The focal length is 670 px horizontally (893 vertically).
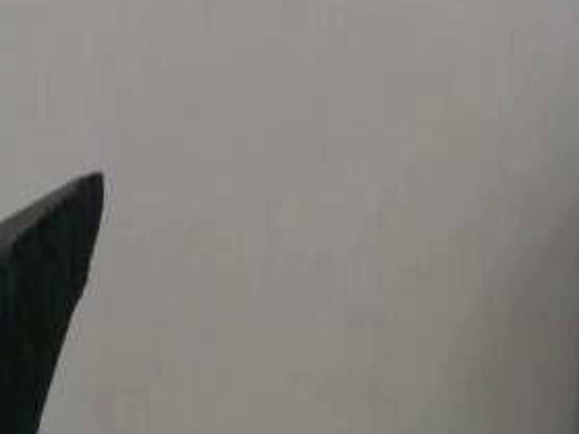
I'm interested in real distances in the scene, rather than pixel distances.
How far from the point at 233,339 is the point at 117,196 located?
0.338 ft

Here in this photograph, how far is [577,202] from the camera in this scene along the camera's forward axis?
0.421 meters

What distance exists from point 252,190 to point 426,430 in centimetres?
16.8

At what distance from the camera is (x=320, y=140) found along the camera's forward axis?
0.424m

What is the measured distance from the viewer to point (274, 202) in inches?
17.00

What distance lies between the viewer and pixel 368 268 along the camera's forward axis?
43.5 centimetres

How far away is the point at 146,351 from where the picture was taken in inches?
17.79

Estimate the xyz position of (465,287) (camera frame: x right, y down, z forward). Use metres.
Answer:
(0.115, 0.034, 0.433)

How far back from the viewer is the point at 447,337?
0.439 meters

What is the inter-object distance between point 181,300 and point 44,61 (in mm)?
143

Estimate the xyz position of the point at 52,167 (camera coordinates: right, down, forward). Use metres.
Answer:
(-0.152, -0.024, 0.436)

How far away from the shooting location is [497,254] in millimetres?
429

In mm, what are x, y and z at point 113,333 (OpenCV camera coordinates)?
(-117, 58, 451)

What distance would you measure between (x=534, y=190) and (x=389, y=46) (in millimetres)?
115

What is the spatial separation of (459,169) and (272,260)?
127mm

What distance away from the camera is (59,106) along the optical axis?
429 mm

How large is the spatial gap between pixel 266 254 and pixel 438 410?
13.9cm

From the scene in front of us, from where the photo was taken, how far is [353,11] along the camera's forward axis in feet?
1.347
